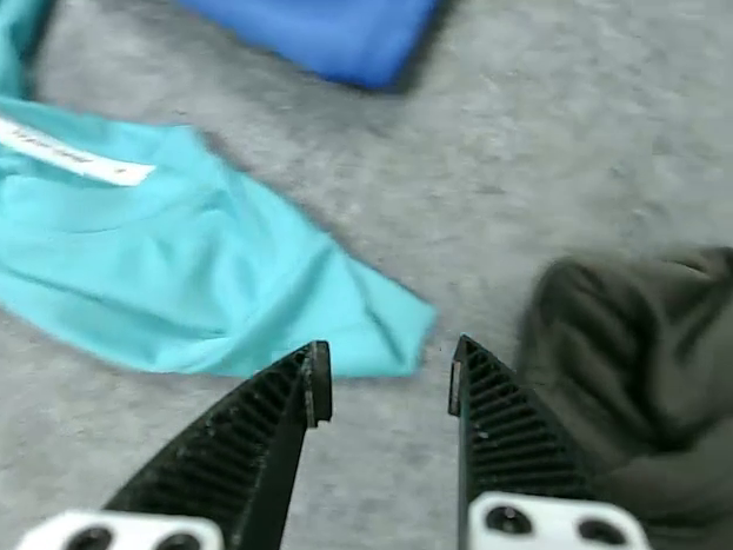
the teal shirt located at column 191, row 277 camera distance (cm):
20
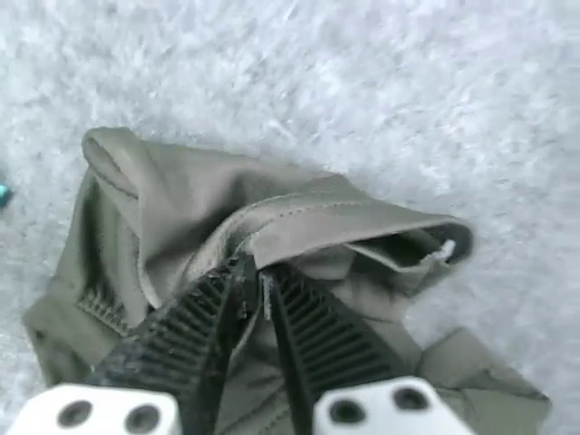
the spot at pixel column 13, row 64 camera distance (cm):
14
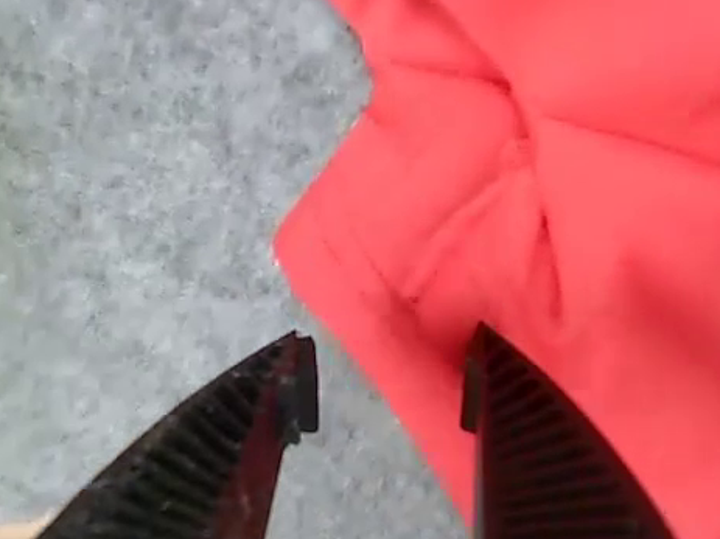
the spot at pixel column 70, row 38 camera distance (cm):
13
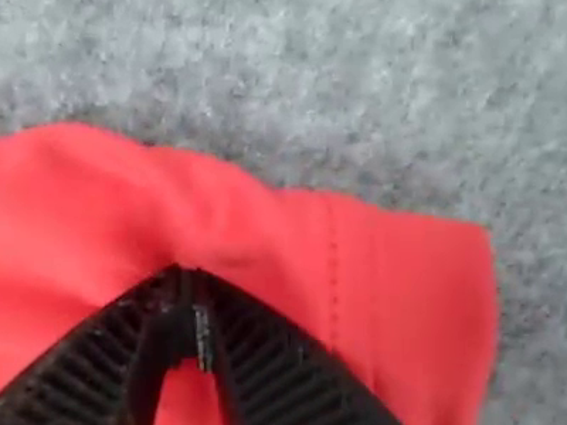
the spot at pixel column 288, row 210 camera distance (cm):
11
